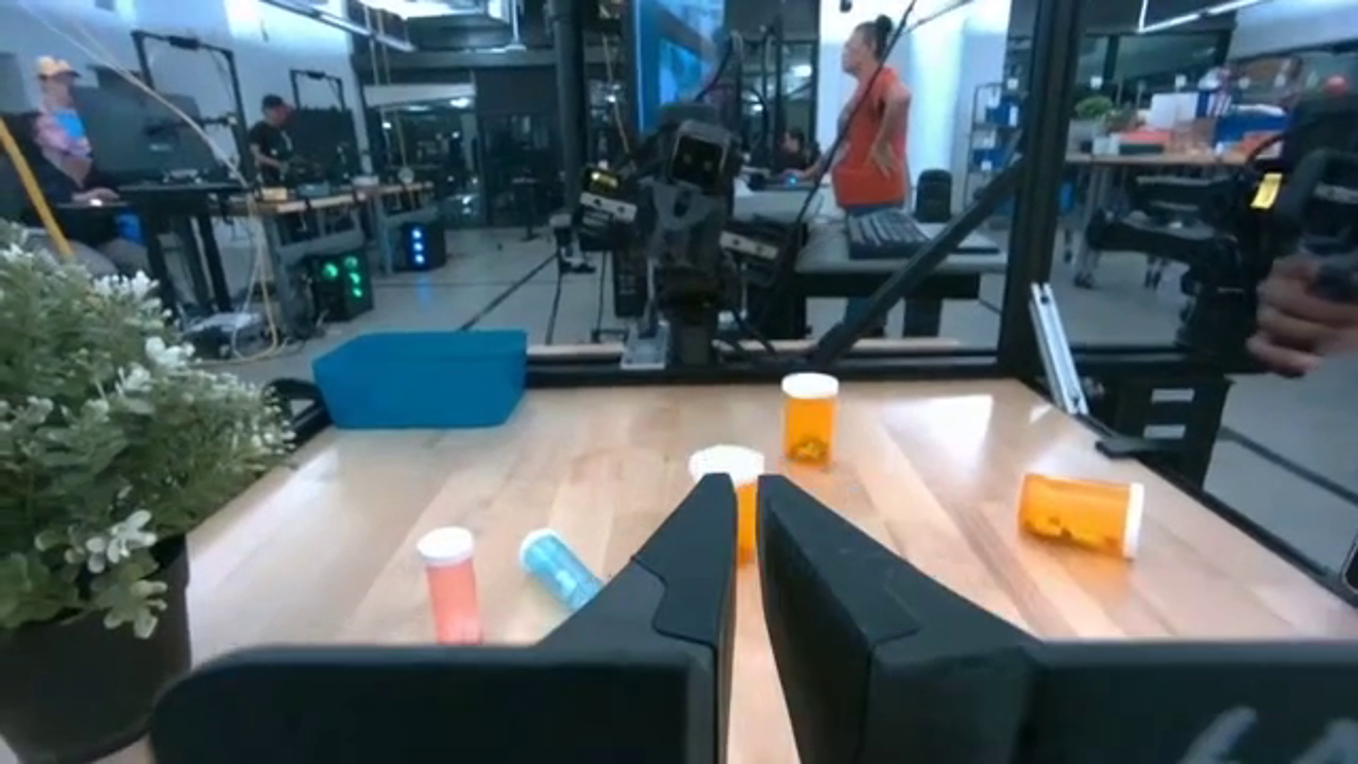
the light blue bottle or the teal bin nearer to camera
the light blue bottle

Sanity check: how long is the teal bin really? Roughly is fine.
19cm

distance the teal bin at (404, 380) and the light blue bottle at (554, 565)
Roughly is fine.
32cm

